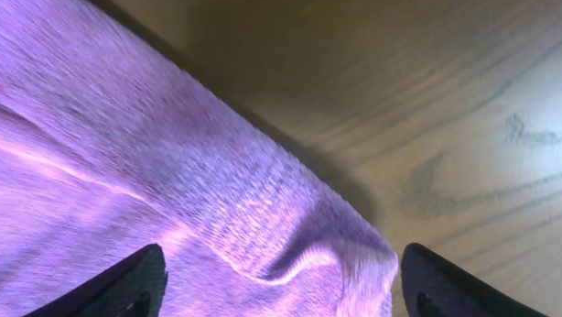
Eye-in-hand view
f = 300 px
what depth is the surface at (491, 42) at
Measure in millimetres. About 178 mm
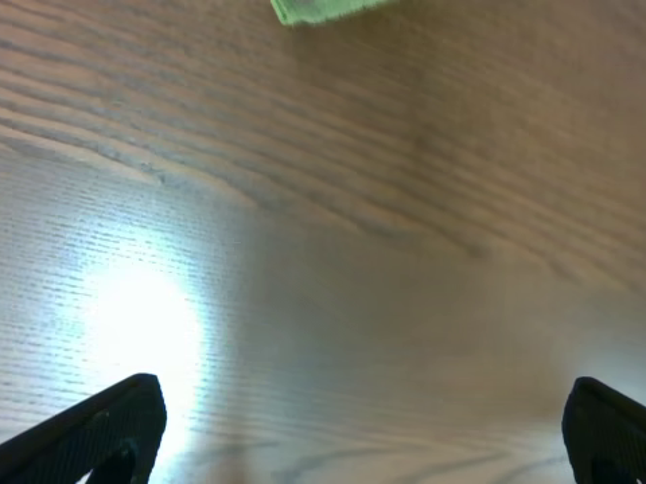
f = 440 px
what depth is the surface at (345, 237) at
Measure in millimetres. About 307 mm
